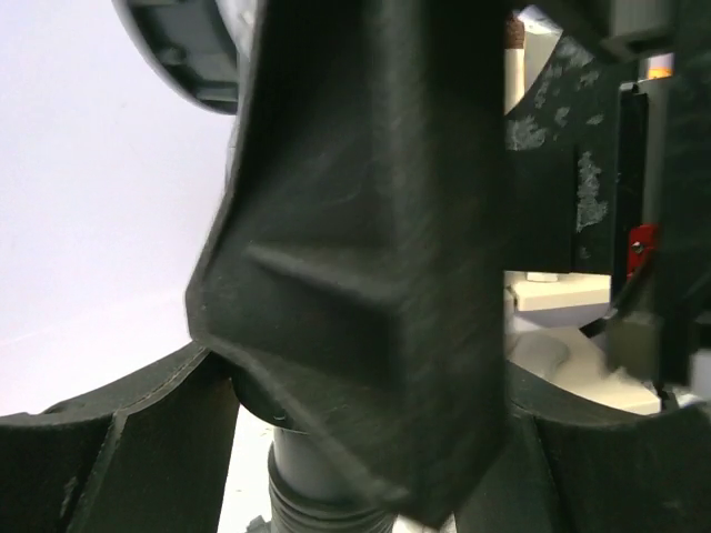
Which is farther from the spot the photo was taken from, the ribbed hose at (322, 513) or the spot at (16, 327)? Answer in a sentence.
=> For the ribbed hose at (322, 513) versus the spot at (16, 327), the deeper object is the spot at (16, 327).
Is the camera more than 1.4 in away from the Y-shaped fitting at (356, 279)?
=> Yes
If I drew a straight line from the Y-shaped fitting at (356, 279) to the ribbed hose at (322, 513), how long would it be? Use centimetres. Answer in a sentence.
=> The segment joining the Y-shaped fitting at (356, 279) and the ribbed hose at (322, 513) has a length of 9.7 cm.
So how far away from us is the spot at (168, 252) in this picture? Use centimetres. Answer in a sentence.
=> The distance between the lens and the spot at (168, 252) is 62.5 cm.
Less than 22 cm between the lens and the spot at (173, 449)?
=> Yes
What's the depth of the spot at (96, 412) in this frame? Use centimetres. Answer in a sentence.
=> From the viewpoint of this photo, the spot at (96, 412) is 7.1 cm away.
